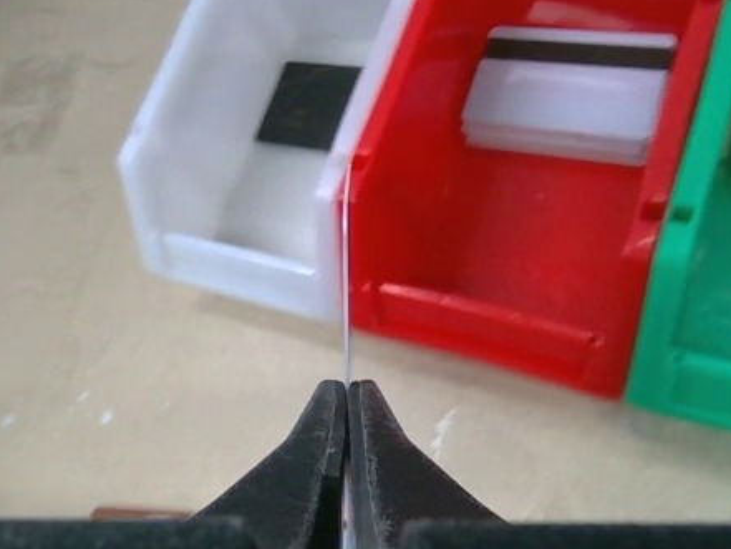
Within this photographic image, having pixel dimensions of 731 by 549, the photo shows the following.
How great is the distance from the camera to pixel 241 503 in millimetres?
82

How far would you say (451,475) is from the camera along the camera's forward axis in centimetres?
31.2

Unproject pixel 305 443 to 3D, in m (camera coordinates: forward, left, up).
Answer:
(0.105, 0.009, -0.025)

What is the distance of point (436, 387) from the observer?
1.081 feet

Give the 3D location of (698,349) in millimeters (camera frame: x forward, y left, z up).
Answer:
(296, -137, -31)

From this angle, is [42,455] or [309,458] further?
[42,455]

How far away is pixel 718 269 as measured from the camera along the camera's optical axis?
30.5 centimetres

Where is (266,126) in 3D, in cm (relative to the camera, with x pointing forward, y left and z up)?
(41.9, 5.7, 8.4)

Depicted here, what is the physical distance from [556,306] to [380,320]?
8.0 centimetres

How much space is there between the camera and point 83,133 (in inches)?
18.65

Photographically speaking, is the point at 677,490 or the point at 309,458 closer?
the point at 309,458

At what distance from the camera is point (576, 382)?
0.278 m

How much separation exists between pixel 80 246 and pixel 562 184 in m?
0.285

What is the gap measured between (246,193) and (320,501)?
340 mm

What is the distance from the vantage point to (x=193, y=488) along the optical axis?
35.3cm

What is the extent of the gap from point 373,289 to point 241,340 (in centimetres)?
10.2

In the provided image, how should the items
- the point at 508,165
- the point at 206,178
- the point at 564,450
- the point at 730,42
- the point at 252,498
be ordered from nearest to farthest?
the point at 252,498 < the point at 730,42 < the point at 564,450 < the point at 508,165 < the point at 206,178

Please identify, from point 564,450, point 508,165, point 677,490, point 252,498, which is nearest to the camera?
point 252,498

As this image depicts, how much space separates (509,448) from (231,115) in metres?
0.229

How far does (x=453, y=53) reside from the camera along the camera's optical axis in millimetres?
334

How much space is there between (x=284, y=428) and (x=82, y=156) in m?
0.239

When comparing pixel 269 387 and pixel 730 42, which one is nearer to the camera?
pixel 730 42

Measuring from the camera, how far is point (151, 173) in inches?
13.80
